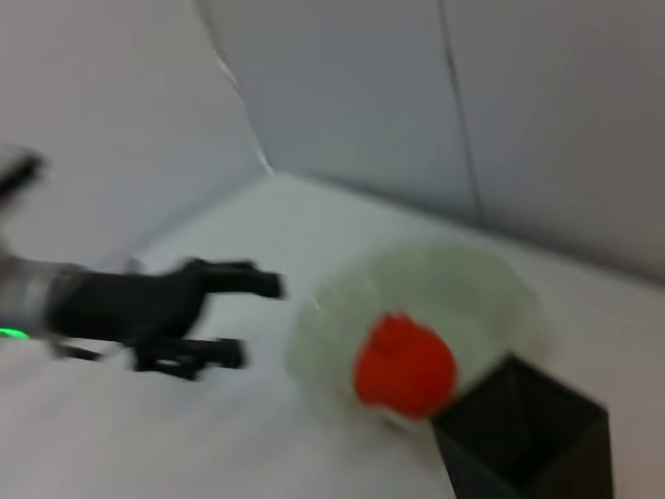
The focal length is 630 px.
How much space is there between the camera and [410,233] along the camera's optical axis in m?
0.704

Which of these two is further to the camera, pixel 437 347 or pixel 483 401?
pixel 437 347

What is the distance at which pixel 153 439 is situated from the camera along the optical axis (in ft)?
1.885

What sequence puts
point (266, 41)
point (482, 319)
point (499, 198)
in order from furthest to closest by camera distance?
point (266, 41)
point (499, 198)
point (482, 319)

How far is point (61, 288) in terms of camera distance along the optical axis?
0.436 meters

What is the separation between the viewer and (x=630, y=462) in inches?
16.79

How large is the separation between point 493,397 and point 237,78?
0.638 meters

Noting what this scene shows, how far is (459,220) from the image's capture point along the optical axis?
0.727 meters

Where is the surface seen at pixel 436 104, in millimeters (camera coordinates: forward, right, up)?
(637, 98, 148)

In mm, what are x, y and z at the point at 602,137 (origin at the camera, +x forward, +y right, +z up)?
(520, 215, 93)

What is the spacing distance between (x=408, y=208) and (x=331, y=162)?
139 mm

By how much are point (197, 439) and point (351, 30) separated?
17.03 inches

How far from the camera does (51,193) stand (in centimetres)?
79.9

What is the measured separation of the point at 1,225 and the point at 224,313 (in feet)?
0.987

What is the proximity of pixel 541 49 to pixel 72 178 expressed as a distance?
590 millimetres

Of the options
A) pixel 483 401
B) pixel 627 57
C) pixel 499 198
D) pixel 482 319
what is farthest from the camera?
pixel 499 198

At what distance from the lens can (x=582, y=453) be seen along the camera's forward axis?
1.144 feet

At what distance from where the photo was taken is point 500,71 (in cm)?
55.4

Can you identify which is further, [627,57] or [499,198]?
[499,198]

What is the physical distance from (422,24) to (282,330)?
0.325m

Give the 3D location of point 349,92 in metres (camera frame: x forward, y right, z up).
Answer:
(0.727, 0.012, 0.184)

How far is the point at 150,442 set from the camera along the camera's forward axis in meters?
0.572

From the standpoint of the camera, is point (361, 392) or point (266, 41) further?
point (266, 41)
